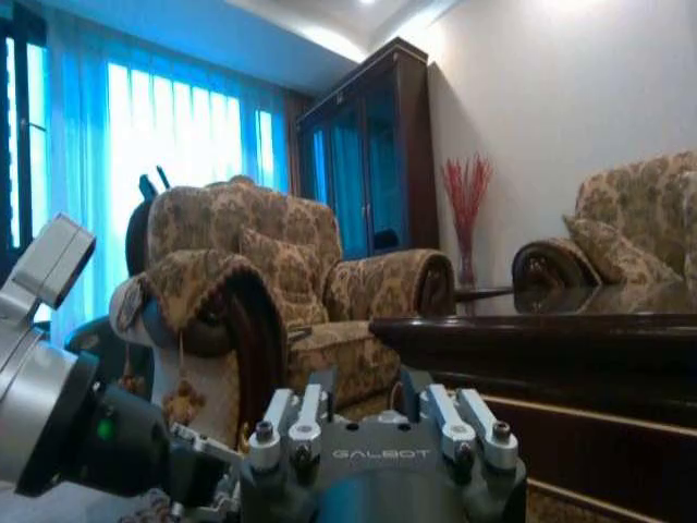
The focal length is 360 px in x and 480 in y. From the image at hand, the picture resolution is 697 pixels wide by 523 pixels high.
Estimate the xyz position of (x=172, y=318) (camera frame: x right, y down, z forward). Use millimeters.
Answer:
(-437, 96, 857)

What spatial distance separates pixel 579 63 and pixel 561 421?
2.454 meters

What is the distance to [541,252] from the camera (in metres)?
1.624

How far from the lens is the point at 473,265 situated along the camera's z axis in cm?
288.4

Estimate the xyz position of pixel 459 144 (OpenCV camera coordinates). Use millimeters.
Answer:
(906, -775, 2989)

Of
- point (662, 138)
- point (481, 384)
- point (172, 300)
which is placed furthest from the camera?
point (662, 138)

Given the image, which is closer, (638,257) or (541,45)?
(638,257)

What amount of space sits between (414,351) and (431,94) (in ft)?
9.399

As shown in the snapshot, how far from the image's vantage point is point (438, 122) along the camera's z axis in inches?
124.00

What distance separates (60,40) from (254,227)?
8.377 feet

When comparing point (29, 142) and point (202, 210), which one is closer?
point (202, 210)

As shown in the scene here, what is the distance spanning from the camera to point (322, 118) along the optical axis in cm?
369.3

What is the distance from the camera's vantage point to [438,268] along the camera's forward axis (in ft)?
5.229

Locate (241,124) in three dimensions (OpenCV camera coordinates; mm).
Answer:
(-1218, -1167, 3876)

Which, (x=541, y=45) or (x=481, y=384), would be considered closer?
(x=481, y=384)

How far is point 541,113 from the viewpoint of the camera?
2495mm

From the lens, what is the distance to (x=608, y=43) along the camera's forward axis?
2197 millimetres

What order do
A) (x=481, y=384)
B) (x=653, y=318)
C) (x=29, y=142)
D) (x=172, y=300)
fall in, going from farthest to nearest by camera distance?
(x=29, y=142) → (x=172, y=300) → (x=481, y=384) → (x=653, y=318)

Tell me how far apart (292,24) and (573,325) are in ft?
10.706

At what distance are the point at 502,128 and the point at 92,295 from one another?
3460 mm

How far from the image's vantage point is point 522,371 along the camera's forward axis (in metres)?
0.559

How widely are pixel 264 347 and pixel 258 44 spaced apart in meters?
2.965

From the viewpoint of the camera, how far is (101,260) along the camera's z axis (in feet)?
9.617
